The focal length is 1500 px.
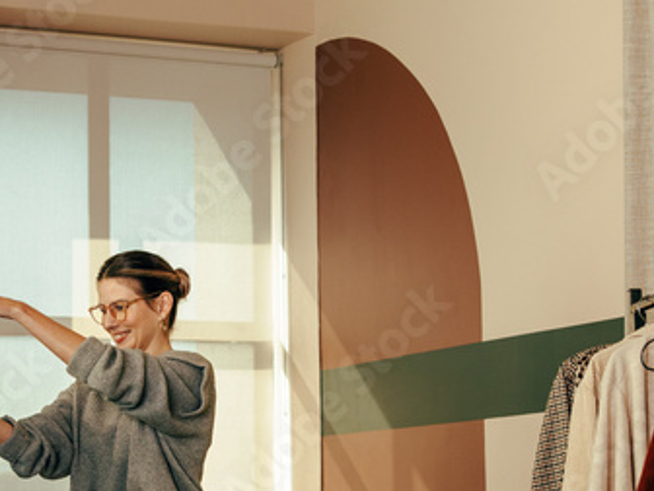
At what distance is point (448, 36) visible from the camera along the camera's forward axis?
13.4ft

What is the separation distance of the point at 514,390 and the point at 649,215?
781 millimetres

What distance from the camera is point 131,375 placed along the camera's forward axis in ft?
9.95

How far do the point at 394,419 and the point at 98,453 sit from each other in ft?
3.93

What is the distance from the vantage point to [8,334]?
4.46 meters

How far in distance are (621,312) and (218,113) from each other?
1944mm

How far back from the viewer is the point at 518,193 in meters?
3.74

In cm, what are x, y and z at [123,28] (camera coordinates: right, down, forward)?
(-63, -68, 468)

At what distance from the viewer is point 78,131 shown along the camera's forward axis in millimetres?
4675

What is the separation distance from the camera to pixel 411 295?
4.17 meters

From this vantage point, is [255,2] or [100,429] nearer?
[100,429]

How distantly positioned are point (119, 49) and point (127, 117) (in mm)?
215

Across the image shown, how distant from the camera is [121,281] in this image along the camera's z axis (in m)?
3.35

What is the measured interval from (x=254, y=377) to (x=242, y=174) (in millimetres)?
656

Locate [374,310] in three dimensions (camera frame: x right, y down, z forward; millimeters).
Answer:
(133, 188, 4359)

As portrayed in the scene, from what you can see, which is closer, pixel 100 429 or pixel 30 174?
pixel 100 429

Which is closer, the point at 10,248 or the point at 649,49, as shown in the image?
the point at 649,49

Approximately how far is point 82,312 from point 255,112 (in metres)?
0.90

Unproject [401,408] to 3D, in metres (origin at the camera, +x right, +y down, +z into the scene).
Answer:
(0.20, 0.45, 4.17)

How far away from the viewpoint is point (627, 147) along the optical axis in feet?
10.1

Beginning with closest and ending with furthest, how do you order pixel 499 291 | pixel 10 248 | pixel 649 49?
pixel 649 49, pixel 499 291, pixel 10 248

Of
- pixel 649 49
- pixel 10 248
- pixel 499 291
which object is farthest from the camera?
pixel 10 248

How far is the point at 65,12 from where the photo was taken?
453 centimetres
